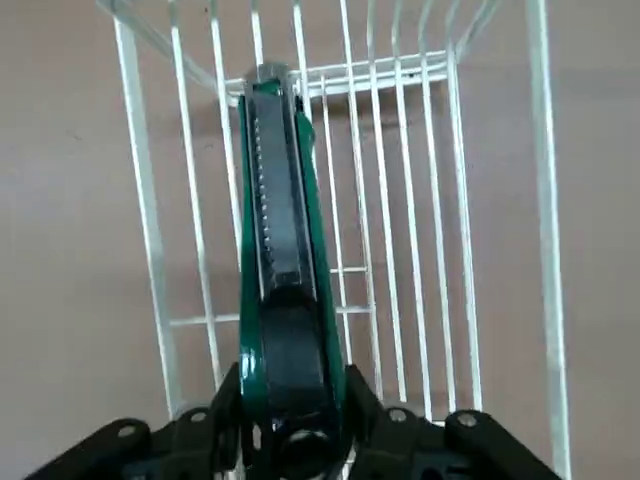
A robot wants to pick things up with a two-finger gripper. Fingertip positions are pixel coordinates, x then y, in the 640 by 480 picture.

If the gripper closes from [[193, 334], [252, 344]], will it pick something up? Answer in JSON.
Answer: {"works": true}

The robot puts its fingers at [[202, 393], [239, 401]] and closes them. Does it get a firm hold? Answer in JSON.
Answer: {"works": false, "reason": "misses"}

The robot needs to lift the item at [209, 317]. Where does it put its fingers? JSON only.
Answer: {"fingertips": [[202, 335], [242, 343]]}

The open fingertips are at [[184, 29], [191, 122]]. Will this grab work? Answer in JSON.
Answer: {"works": true}

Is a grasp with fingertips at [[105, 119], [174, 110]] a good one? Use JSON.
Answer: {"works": false, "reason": "misses"}

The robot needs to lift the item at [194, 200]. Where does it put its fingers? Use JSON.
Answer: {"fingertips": [[147, 160], [222, 76]]}

